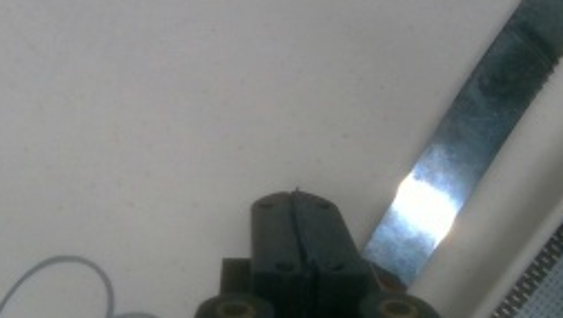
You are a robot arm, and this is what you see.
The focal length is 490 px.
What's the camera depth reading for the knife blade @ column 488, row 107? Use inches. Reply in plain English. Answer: The depth of the knife blade @ column 488, row 107 is 5 inches.
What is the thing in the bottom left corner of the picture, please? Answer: It is a thin, curved grey loop that looks like a cord or wire.
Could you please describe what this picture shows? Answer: A dark gripper is seen over a pale, lightly speckled surface, with a shiny metal strip like a blade to its right, a thin grey loop at the lower left and a patterned item at the lower right corner.
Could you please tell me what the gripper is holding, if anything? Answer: Nothing that can be seen; its jaws look closed.
